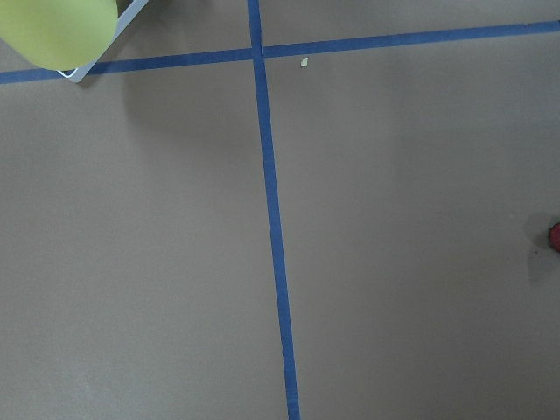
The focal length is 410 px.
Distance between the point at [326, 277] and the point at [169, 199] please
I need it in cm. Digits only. 15.1
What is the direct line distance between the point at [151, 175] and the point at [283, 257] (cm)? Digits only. 13.3
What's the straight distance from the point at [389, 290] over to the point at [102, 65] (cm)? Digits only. 31.3
